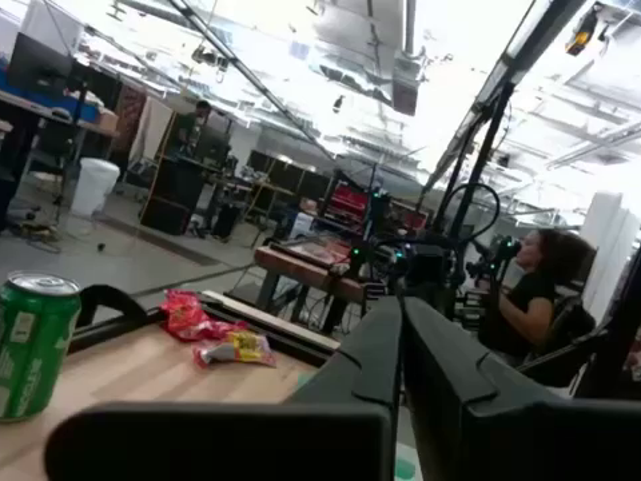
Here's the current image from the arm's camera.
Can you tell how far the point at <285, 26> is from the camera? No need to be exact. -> 5.0 m
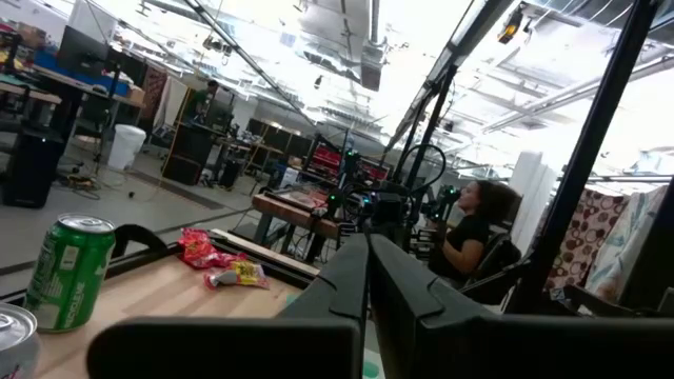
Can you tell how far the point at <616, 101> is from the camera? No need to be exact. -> 0.7 m
